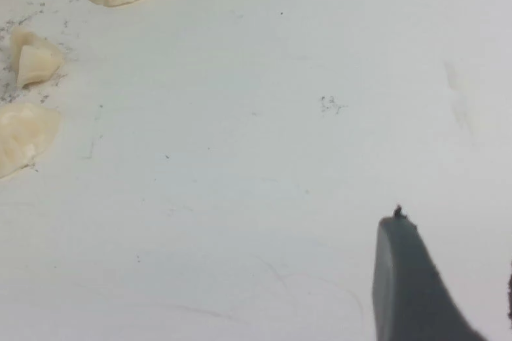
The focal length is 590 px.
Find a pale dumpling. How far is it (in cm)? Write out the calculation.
Position in the image: (36, 55)
Opposite edges: (11, 59), (56, 47)
Span in the image = √((56 - 11)² + (59 - 47)²) = 47 px
Real span ≈ 2.5 cm
Depth = focal length · real span / span in the image = 590 · 2.5 / 47 = 31.4 cm
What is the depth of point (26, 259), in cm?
25.2
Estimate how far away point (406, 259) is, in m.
0.097
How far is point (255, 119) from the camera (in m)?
0.287
